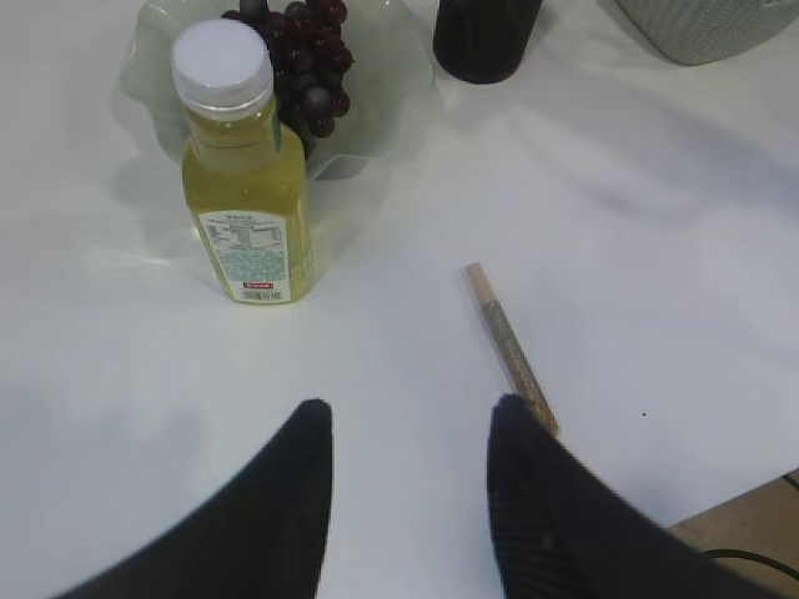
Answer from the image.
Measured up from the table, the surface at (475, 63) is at 2cm.
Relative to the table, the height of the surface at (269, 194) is 13cm.
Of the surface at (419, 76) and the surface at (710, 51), the surface at (419, 76) is higher.
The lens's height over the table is 40cm.
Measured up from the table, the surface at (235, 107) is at 19cm.
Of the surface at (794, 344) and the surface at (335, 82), the surface at (794, 344) is lower.
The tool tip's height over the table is 28cm.
